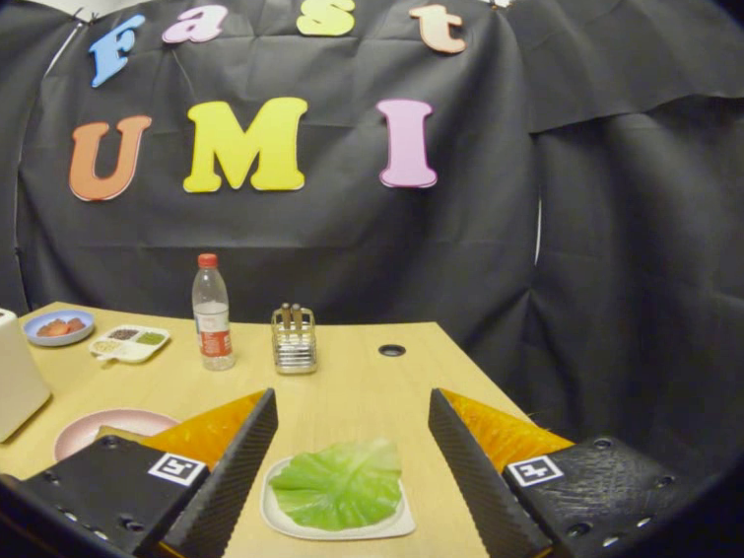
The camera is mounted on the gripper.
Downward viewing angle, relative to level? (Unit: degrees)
14

